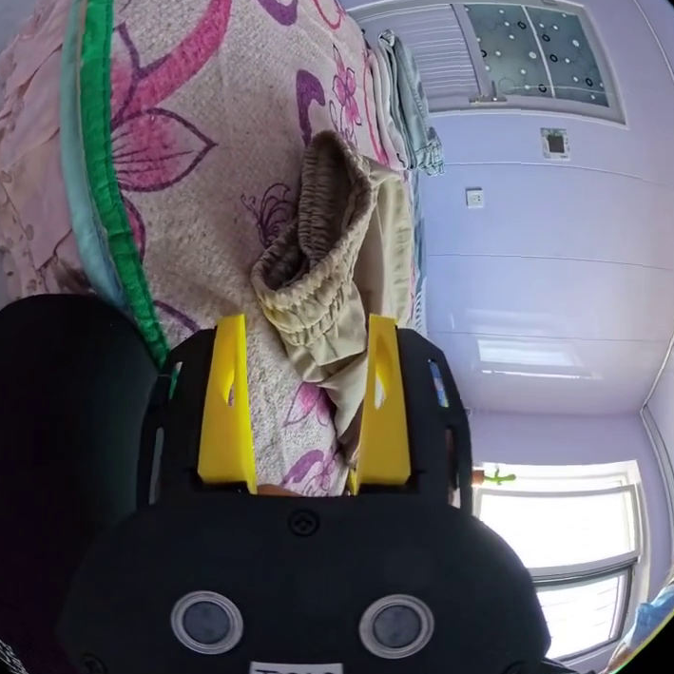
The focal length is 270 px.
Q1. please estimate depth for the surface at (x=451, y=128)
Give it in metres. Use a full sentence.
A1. The distance from the camera to the surface at (x=451, y=128) is 1.568m.

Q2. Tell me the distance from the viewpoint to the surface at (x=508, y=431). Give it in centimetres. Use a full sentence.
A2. Along the camera's viewing axis, the surface at (x=508, y=431) is 247.8cm out.

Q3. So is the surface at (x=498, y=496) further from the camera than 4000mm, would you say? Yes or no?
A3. no

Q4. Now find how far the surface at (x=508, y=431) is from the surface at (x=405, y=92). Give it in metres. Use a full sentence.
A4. A straight line from the surface at (x=405, y=92) to the surface at (x=508, y=431) would be 3.046m long.

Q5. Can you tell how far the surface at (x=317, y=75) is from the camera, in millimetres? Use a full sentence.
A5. Measured from the camera, the surface at (x=317, y=75) is 274mm away.

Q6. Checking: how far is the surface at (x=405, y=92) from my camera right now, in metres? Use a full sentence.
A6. Measured from the camera, the surface at (x=405, y=92) is 0.580m away.

